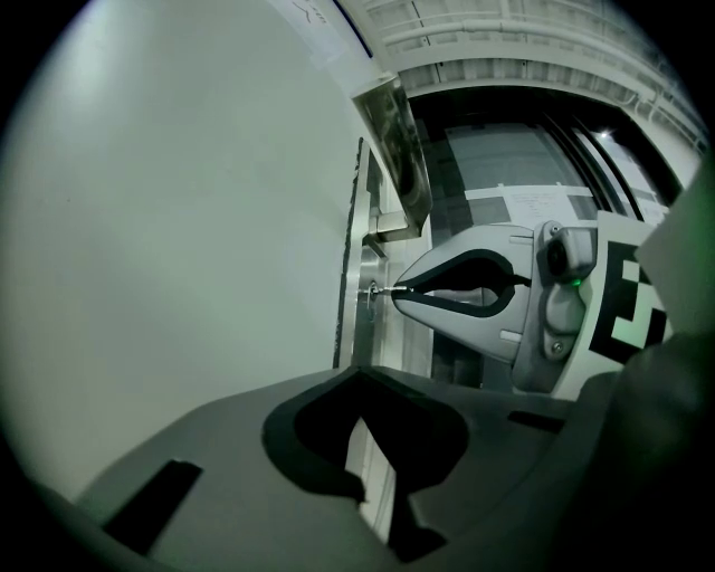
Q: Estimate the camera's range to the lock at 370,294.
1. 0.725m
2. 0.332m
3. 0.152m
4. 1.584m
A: 3.
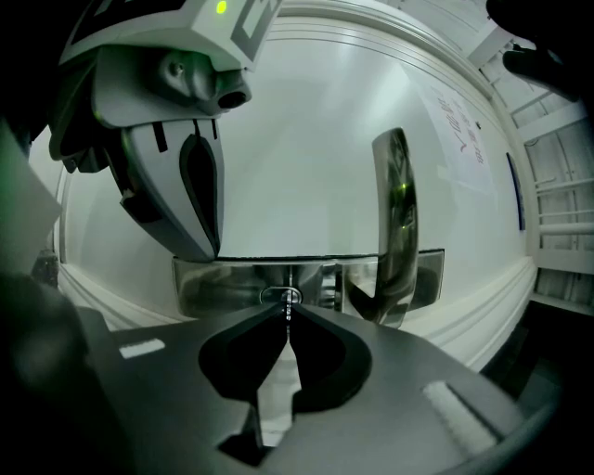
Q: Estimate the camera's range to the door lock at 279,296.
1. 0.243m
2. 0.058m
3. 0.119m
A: 3.
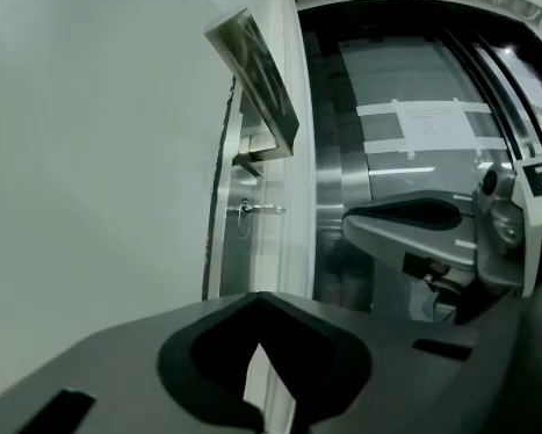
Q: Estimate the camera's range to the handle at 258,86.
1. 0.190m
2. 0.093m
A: 2.
